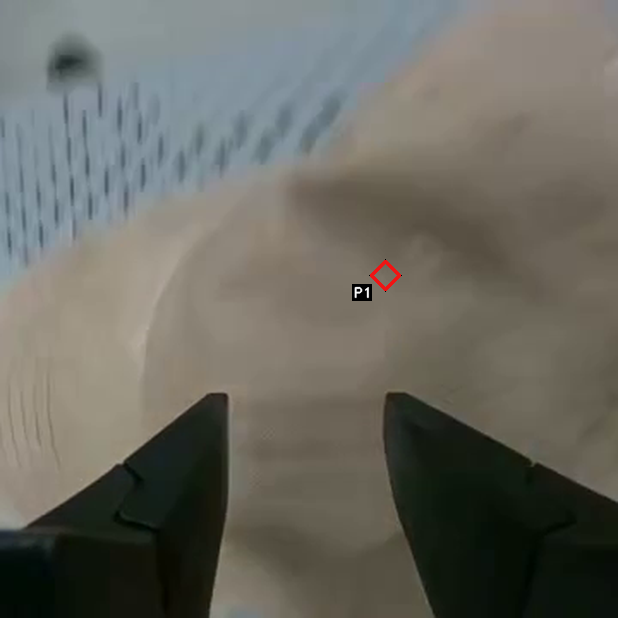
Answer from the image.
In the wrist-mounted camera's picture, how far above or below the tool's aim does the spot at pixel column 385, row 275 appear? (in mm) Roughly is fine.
Up: 8 millimetres.
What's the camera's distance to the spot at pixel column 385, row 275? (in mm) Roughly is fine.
Approx. 174 millimetres.
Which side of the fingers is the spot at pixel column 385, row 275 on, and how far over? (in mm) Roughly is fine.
Right: 31 millimetres.
